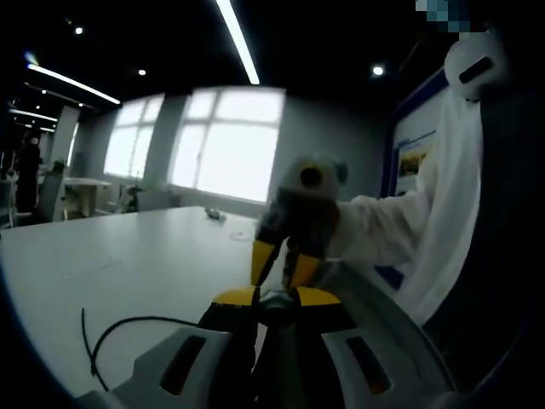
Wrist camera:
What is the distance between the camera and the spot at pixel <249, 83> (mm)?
Depth: 2319 millimetres.
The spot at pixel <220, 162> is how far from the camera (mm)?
2482 millimetres or so.
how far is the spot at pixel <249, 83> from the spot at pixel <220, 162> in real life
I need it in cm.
Estimated: 135.0 centimetres.
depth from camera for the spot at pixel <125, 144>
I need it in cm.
256.5 centimetres from the camera.
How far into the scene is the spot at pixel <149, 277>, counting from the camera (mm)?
Estimated at 444 millimetres.
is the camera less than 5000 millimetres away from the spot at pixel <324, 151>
yes
